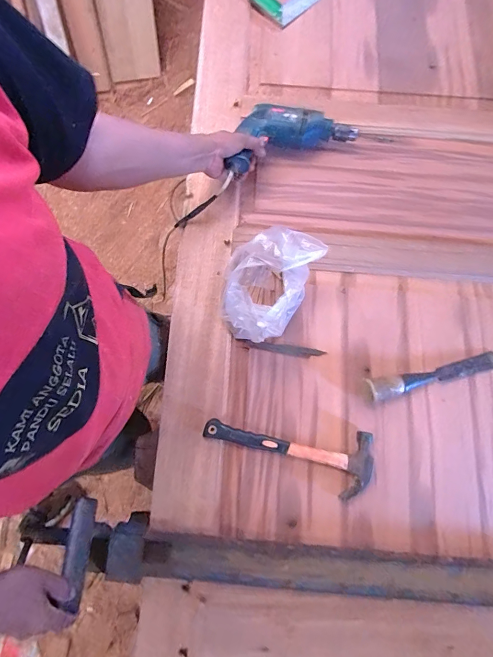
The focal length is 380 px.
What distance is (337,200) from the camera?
74.3cm

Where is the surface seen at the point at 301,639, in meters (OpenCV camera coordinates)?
(0.076, 0.455, 0.621)

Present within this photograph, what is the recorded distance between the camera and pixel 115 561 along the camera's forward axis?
1.896 feet

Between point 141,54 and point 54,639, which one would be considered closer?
point 54,639

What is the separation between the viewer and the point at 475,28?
929mm

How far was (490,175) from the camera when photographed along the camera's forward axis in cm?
79.8

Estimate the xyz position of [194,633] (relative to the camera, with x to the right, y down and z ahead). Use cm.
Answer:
(-8.1, 44.8, 60.8)

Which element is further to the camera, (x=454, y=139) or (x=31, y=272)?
(x=454, y=139)

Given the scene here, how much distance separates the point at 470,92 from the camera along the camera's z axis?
2.776 feet

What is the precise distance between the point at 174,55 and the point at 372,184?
1.754 meters

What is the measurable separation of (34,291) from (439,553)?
70.6 cm

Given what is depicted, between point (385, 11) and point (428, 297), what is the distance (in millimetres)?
766

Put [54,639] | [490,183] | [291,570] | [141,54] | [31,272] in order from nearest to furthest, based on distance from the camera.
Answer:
[31,272]
[291,570]
[490,183]
[54,639]
[141,54]

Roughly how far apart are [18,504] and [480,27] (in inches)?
53.77

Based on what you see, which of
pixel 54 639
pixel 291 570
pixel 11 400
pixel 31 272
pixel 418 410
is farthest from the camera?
pixel 54 639

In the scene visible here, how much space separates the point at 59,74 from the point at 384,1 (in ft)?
3.349

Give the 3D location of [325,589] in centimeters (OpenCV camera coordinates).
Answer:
(11.5, 39.0, 63.0)

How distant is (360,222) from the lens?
2.432ft

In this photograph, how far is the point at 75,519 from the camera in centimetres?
57.3

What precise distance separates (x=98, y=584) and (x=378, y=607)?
3.804 feet

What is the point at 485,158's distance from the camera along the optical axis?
2.648 ft

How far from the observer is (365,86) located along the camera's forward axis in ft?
2.683

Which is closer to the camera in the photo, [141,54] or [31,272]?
[31,272]
